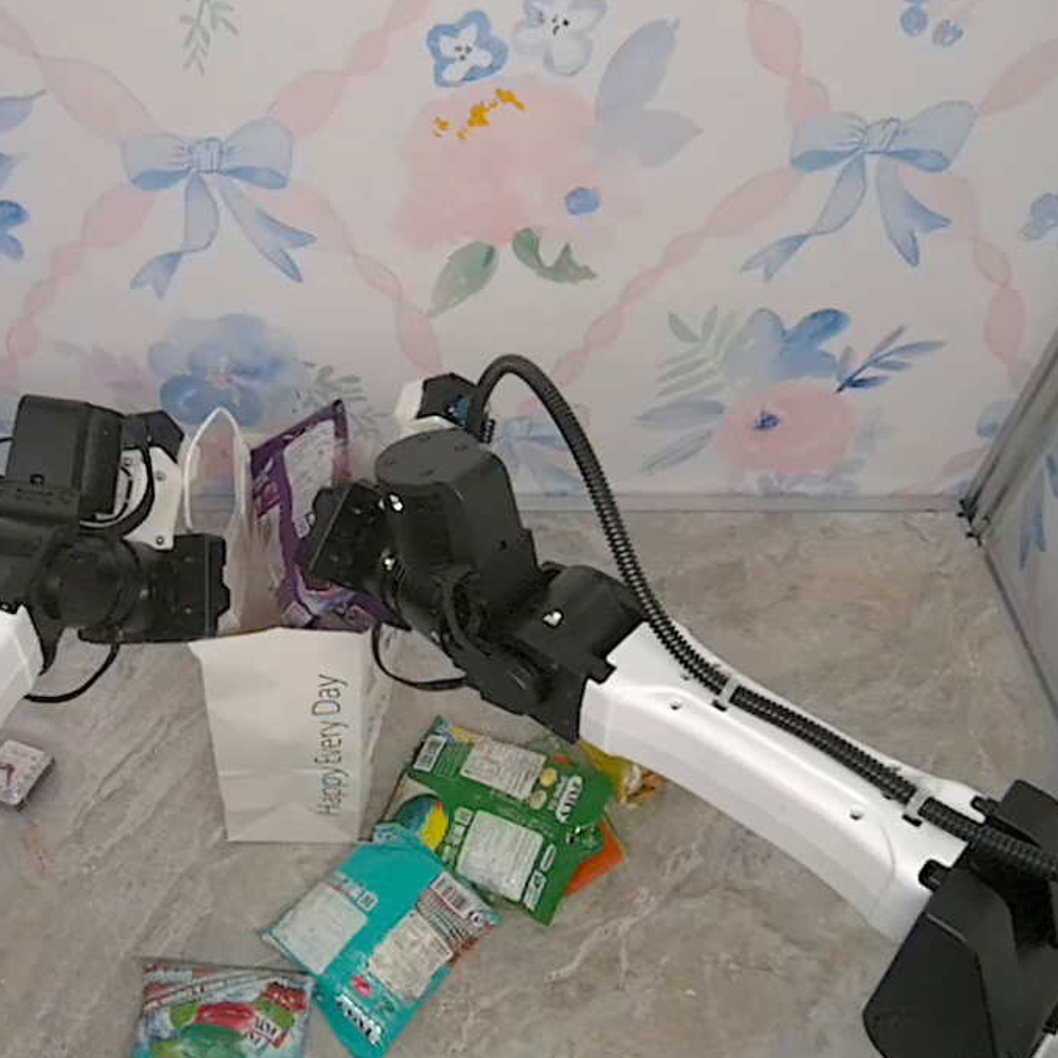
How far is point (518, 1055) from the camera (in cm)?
87.3
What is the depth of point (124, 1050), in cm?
86.6
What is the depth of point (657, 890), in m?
0.96
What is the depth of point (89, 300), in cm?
107.4
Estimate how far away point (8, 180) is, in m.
0.99
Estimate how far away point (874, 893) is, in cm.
51.1
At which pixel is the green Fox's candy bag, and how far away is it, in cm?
(518, 818), 94.6 cm
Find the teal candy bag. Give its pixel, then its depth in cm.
(389, 930), 89.5 cm
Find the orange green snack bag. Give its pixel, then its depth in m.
(611, 855), 0.953 m
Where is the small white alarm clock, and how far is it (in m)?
(17, 771), 0.998 m
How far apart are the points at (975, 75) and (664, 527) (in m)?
0.48
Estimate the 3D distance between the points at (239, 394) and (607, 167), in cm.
40.6
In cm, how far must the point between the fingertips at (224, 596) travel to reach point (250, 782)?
16.0
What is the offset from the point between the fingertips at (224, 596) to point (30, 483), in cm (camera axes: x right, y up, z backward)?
-8.1, 5.6, 20.3
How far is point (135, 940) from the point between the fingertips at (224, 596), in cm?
30.0
